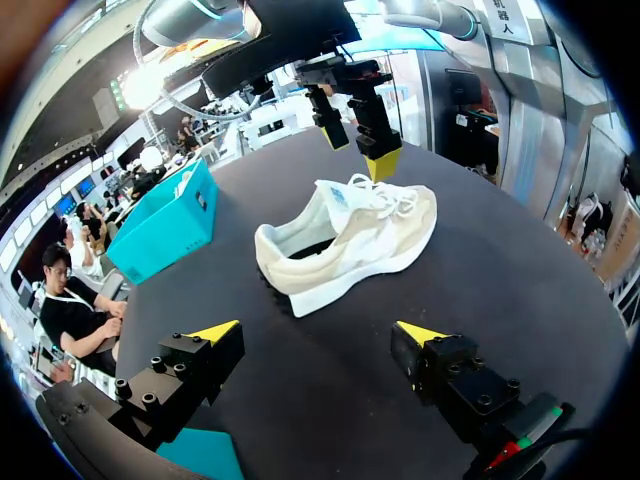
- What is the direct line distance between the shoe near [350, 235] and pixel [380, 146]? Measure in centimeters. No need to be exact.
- Best guess: 10 cm.
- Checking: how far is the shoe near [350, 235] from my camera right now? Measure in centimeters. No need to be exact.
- 22 cm, roughly.
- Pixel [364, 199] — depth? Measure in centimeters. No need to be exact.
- Looks like 24 cm.
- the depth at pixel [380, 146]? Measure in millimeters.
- 144 mm.
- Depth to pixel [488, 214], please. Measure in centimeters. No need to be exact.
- Around 30 cm.
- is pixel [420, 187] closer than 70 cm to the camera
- yep
